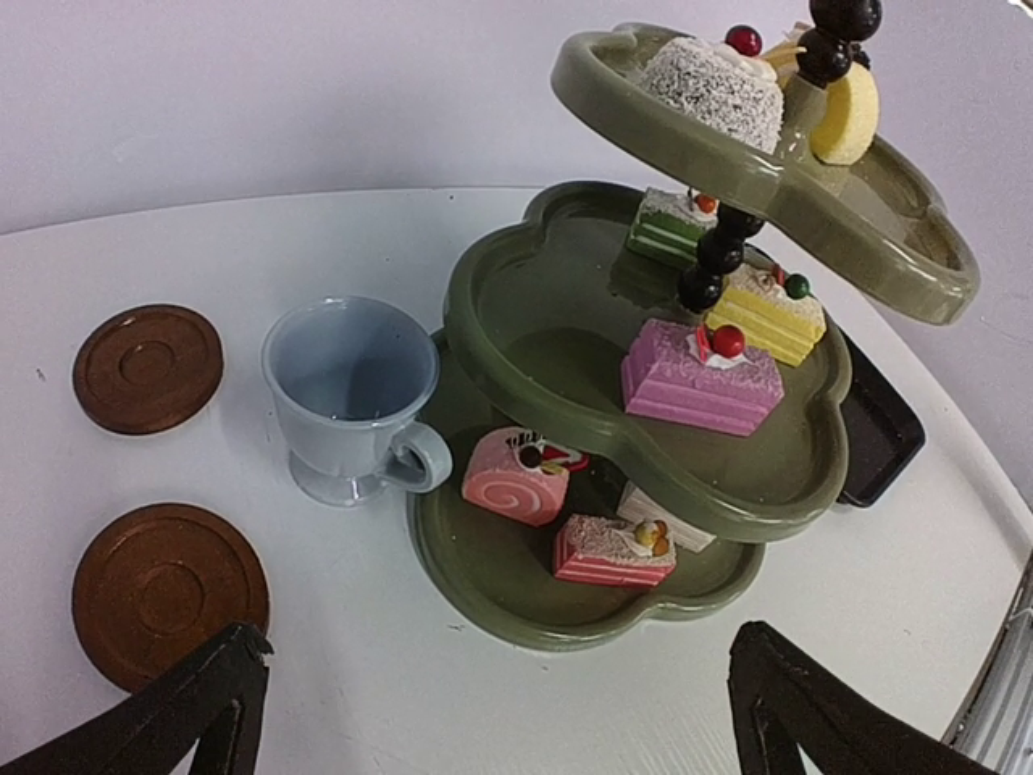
Suppose something hits the pink cake at <702, 375> on the side next to the pink roll. Does the pink cake at <702, 375> move left or right in the image?
=> Right.
Pick the item nearer the photo's left edge: the pink roll or the yellow slice at <767, 310>?
=> The pink roll.
To swap the yellow cake at <849, 113> and the pale blue cup, which way should someone at the camera slide the pale blue cup, right or left?
=> Right.
Suppose a person claims the green cake at <665, 226> is farther from the lens than the red cherry at <743, 41>. Is that person wrong or right?
=> Right.
To push the yellow cake at <849, 113> aside, should the gripper travel along the right or left part of the frame?
=> Right.
To make the pink slice at <615, 554> as far from the camera as the red cherry at <743, 41>, which way would the pink slice at <615, 554> need to move, away from the camera or toward the camera?
=> Toward the camera.
